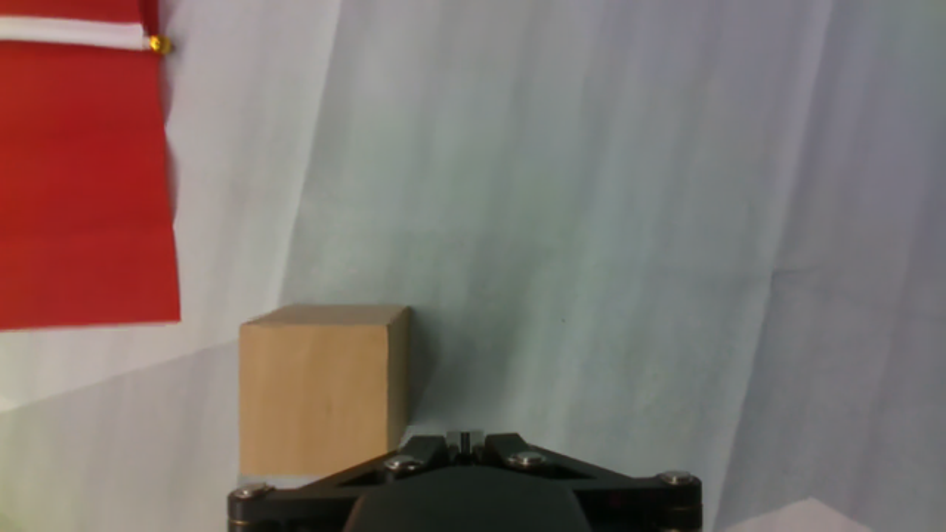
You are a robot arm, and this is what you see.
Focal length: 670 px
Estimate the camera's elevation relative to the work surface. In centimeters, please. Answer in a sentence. The camera is at 31.5 centimetres.
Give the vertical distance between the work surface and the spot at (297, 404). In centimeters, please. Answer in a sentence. Its height is 5.8 centimetres.
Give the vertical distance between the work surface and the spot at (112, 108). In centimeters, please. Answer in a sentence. It's 0.0 centimetres up.
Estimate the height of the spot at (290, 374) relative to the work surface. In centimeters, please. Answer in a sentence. It's 5.8 centimetres up.
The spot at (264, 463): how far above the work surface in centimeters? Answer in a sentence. Its height is 5.7 centimetres.
